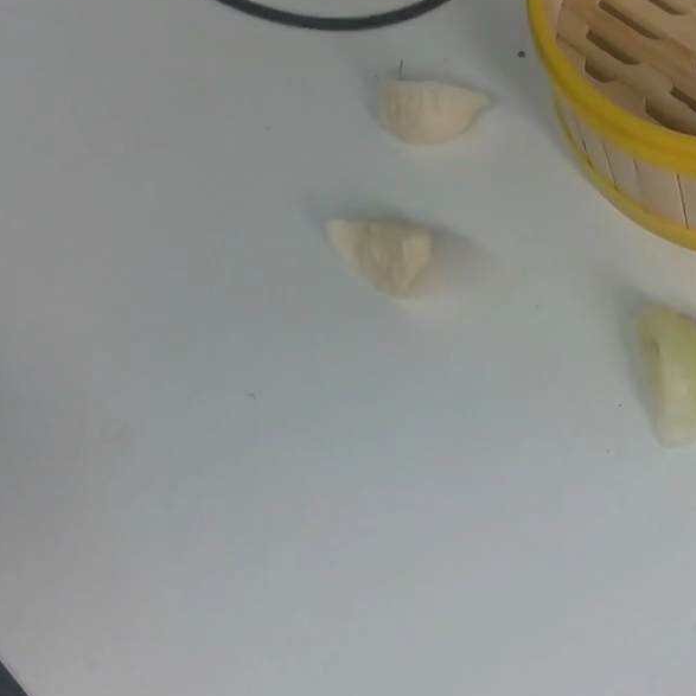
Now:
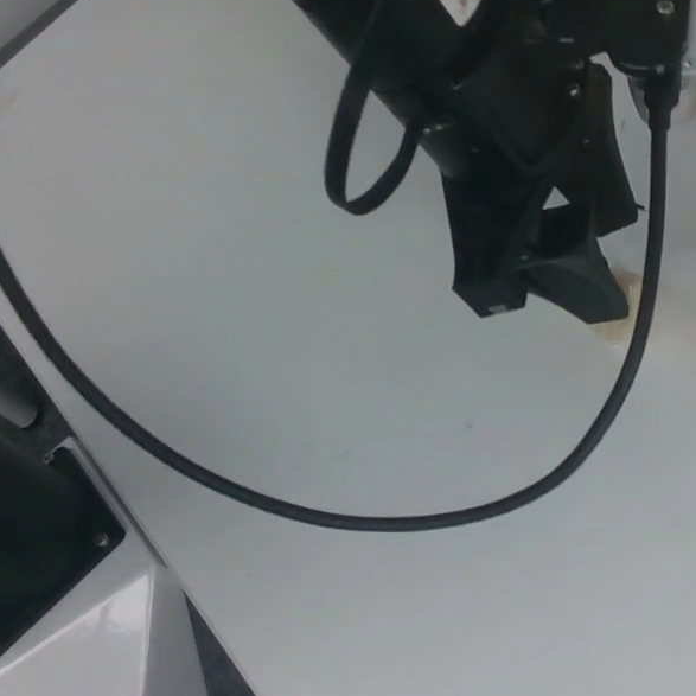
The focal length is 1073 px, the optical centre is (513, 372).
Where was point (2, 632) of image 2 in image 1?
out of view
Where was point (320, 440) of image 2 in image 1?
[91, 419]
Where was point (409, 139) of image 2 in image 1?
moved
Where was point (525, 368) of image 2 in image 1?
[308, 328]
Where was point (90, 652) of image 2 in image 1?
out of view
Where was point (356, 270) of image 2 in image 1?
[123, 233]
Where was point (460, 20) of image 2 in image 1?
moved
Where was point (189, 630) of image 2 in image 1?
out of view
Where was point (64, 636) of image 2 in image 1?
out of view
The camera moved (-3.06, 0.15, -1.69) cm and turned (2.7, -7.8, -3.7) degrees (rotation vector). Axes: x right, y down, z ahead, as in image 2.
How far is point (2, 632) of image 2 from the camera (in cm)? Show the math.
Match in image 1: out of view, so can't triangulate
Depth ≈ 53.9 cm
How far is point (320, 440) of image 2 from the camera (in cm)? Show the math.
Match in image 1: (91, 419)
Lens distortion: small
Corrected for the turn = (91, 419) rotated by (-2.7, 7.8, 3.7) degrees = (248, 445)
Disparity in x = 248 − 320 = -72 px
Pixels from centre = 248 − 513 = -265 px
Depth = (focal length × move right − pixels from centre × move ahead) / disparity = (1073 × (-3.06) − (-265) × (-1.69)) / (-72) = (-3283.38 − 447.85) / (-72) = -3731.23 / (-72) = 51.8 cm
